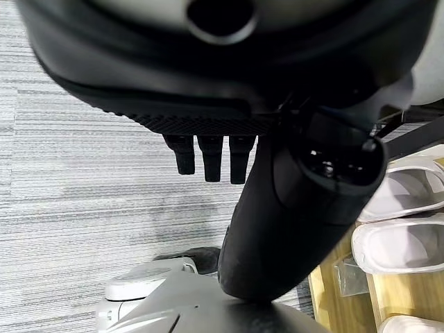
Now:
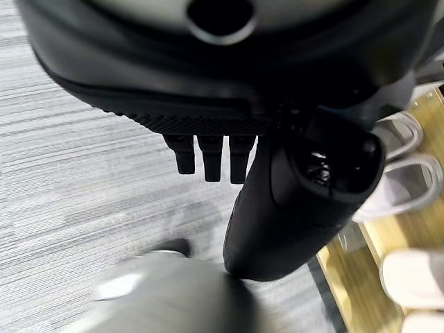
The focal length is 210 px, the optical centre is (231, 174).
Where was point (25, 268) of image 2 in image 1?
[11, 230]
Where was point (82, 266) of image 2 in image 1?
[69, 243]
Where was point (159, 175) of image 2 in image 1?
[169, 169]
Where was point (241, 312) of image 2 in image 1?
moved
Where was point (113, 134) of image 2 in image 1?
hidden
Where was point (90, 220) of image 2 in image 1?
[89, 198]
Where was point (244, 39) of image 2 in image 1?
on the gripper
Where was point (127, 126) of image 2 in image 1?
hidden
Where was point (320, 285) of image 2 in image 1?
hidden
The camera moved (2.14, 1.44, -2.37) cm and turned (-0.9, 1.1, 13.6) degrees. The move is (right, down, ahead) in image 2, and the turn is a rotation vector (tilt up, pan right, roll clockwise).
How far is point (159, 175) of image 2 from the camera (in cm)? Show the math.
In image 1: (169, 169)
Lens distortion: small
Corrected for the turn = (169, 169) rotated by (0.9, -1.1, -13.6) degrees = (165, 181)
Shift in x = 165 - 159 = 6 px, too small to triangulate
Depth by eye ≈ 56.2 cm
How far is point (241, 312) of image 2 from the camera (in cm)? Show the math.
In image 1: it moved, so can't triangulate
Depth by eye ≈ 8.6 cm
